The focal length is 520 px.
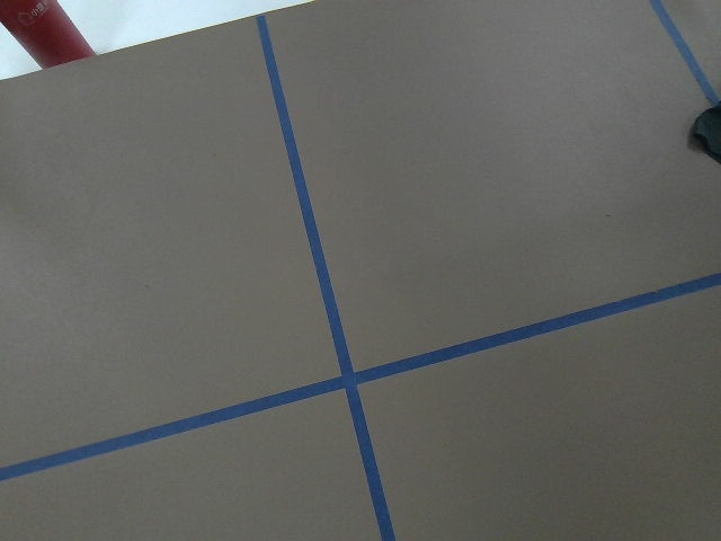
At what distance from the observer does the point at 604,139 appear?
48.9 centimetres

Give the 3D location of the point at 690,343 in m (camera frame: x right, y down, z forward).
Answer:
(0.268, 0.057, 0.425)

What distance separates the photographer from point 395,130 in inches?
19.81

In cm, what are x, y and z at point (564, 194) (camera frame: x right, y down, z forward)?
(18.4, -7.1, 47.3)

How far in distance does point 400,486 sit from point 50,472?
28.1cm

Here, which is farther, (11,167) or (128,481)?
(11,167)

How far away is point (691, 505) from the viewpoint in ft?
1.27

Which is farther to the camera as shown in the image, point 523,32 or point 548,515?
point 523,32

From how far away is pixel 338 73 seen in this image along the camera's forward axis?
20.78 inches

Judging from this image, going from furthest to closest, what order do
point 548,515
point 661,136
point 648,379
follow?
1. point 661,136
2. point 648,379
3. point 548,515

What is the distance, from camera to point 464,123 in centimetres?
50.2

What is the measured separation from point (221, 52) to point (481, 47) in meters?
0.27

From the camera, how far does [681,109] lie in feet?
1.62

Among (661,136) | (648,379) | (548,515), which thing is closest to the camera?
(548,515)

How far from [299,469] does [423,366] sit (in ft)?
0.42

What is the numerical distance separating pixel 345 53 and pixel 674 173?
0.33 meters

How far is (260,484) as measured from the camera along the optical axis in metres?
0.41

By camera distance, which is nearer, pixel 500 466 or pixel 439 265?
pixel 500 466

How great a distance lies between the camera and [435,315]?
1.456 feet

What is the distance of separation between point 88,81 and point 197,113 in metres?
0.13

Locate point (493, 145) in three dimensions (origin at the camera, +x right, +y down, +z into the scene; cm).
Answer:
(12.5, -12.0, 49.2)

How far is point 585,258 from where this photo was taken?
1.485ft

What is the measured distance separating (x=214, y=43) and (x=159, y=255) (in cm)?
23.8
